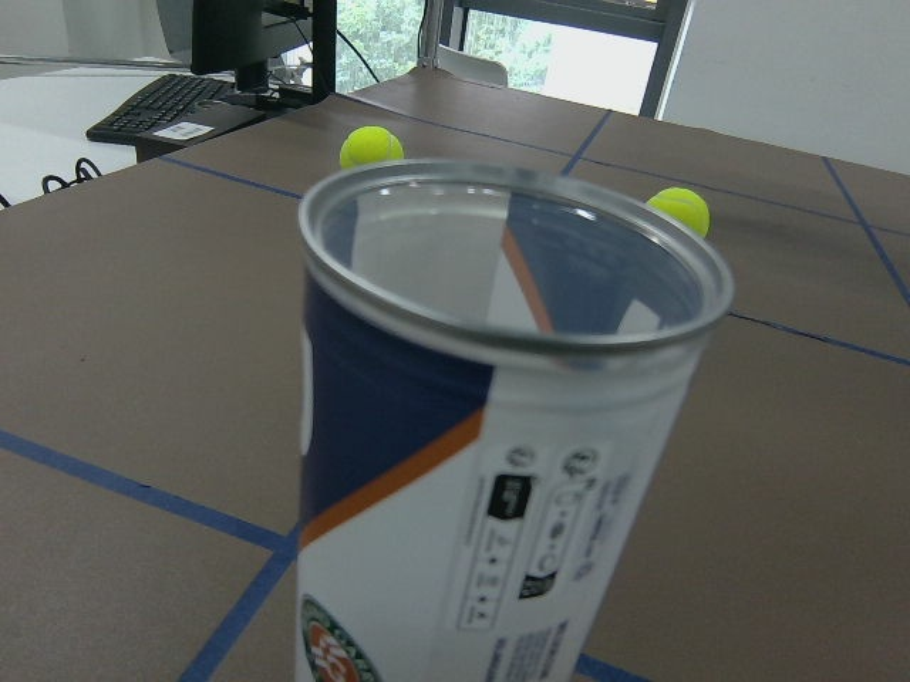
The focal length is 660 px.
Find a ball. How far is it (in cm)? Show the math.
Location: (371, 142)
Edges: (340, 150), (399, 139)
Size in pixels = √((399 - 340)² + (150 - 139)²) = 60 px
True size ≈ 6.4 cm
Depth = focal length × true size / size in pixels = 660 × 6.4 / 60 = 70.4 cm
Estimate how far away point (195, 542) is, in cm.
30.8
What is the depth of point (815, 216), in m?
0.891
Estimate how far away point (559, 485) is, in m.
0.106
